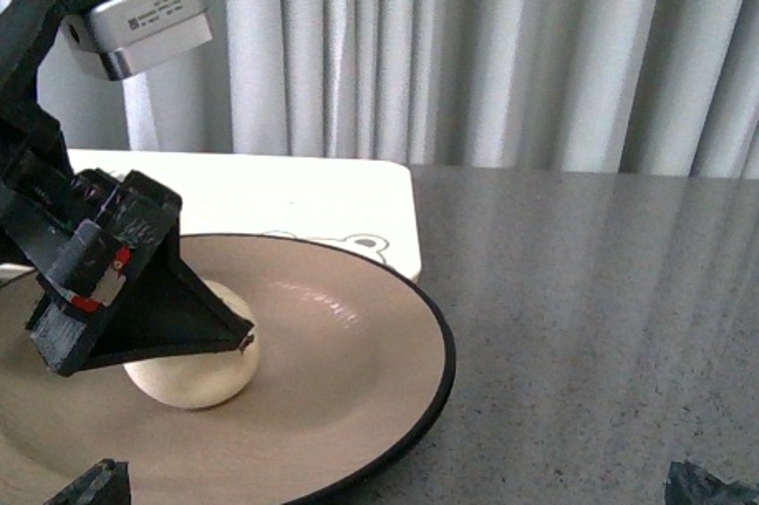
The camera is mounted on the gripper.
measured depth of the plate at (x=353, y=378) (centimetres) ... 29.5
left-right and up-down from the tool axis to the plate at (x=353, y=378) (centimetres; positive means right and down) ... (0.2, 9.5)
